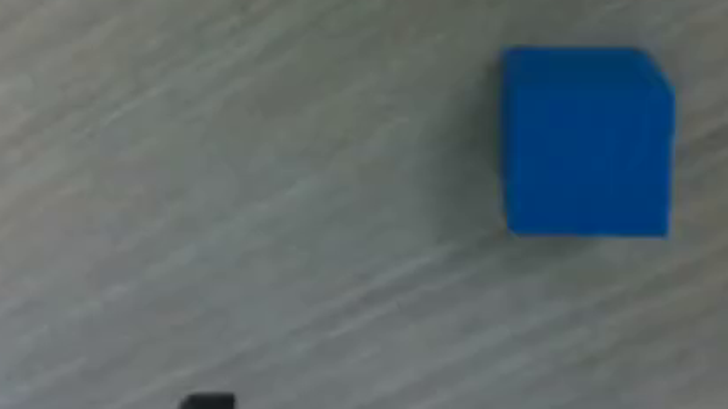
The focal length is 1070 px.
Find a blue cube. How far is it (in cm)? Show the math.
Location: (588, 127)
Opposite edges: (503, 140), (671, 143)
Size in pixels = sqrt((671 - 503)**2 + (143 - 140)**2) = 168 px
Actual size ~ 2.6 cm
Distance = focal length * actual size / size in pixels = 1070 * 2.6 / 168 = 16.6 cm
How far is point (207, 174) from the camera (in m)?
0.206
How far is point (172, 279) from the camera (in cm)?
21.2
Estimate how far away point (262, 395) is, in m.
0.217
